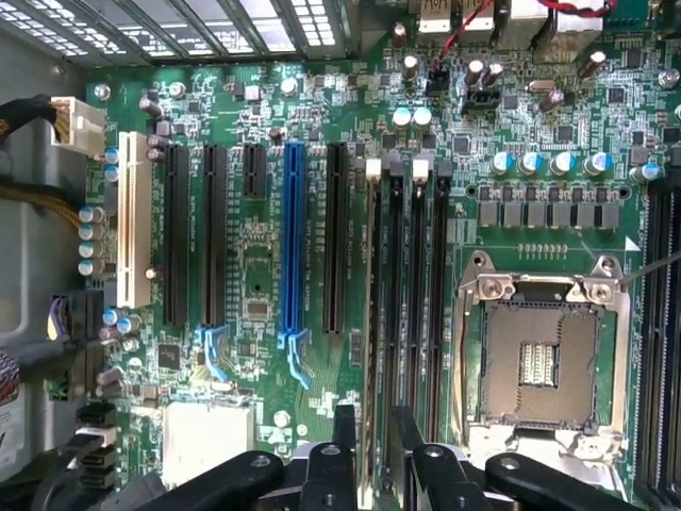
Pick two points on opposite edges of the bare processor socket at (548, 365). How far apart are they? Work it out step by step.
Physical size: about 7.6 cm
Edge pixels: (453, 363), (623, 367)
Size in pixels = sqrt((623 - 453)^2 + (367 - 363)^2) = 170 px
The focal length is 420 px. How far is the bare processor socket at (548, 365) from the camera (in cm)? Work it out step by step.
Depth = focal length * physical size / size in pixels = 420 * 7.6 / 170 = 18.8 cm
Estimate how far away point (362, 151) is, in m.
0.202
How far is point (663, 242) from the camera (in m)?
0.183
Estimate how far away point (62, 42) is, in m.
0.192
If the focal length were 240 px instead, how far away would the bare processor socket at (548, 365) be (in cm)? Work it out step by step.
Depth = focal length * physical size / size in pixels = 240 * 7.6 / 170 = 10.7 cm
